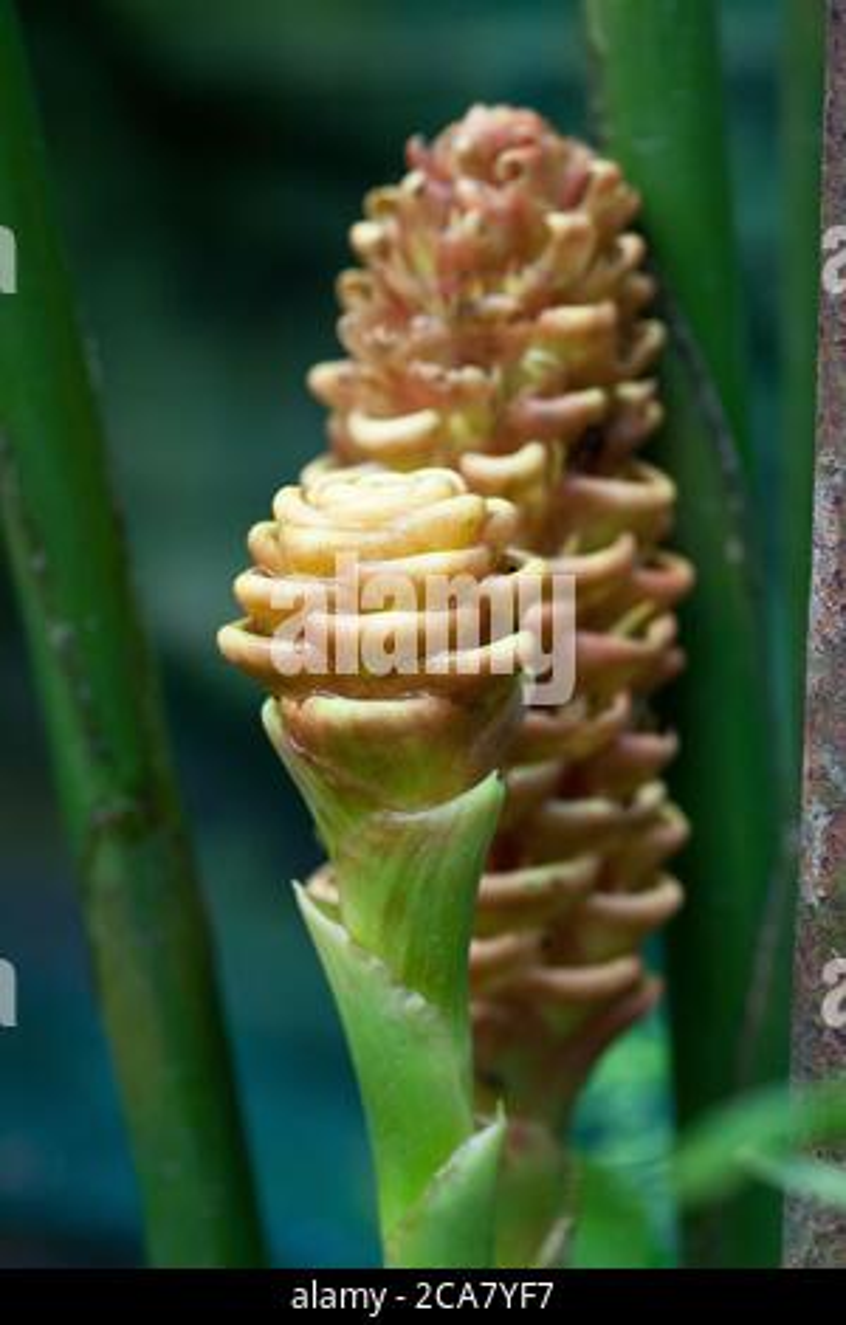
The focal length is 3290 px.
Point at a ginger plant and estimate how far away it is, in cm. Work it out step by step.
Location: (562, 446)
Edge pixels: (494, 108), (537, 1258)
Span in the image = sqrt((537 - 494)**2 + (1258 - 108)**2) = 1151 px
True span ~ 25.0 cm
Depth = focal length * true span / span in the image = 3290 * 25.0 / 1151 = 71.5 cm
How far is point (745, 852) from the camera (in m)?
0.781
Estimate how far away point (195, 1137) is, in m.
0.758
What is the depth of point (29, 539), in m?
0.711
